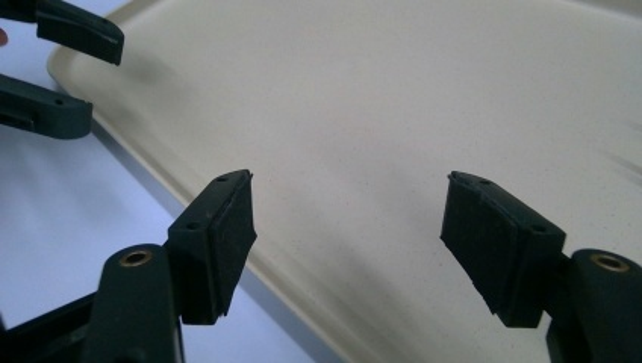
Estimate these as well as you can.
Operator: Report the point-to-point distance between point (247, 65) and the tray at (379, 91).
1: 11 cm 2: 5 cm 3: 3 cm 4: 22 cm
Robot: 1
Operator: Please tell me the depth of point (109, 94) as seen from the camera.
1: 40 cm 2: 26 cm
Robot: 2
Operator: I'd like the distance from the camera to the tray at (379, 91).
1: 24 cm 2: 105 cm 3: 219 cm 4: 50 cm
Robot: 1
Operator: What's the z-distance of point (330, 24) from the camera?
1: 14 cm 2: 27 cm 3: 100 cm 4: 52 cm
Robot: 2
Operator: Would point (339, 41) be farther from the viewpoint than point (485, 99)?
1: Yes 2: No
Robot: 1
